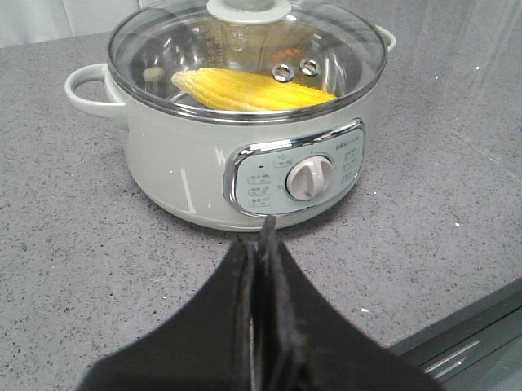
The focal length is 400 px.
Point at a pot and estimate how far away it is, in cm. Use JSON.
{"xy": [245, 138], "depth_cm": 27.9}
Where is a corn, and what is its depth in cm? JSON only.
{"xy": [254, 90], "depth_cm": 38.2}
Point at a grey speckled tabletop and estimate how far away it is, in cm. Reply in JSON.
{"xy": [74, 270], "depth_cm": 33.7}
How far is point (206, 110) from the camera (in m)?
0.272
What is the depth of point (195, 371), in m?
0.053
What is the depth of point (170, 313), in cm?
31.0
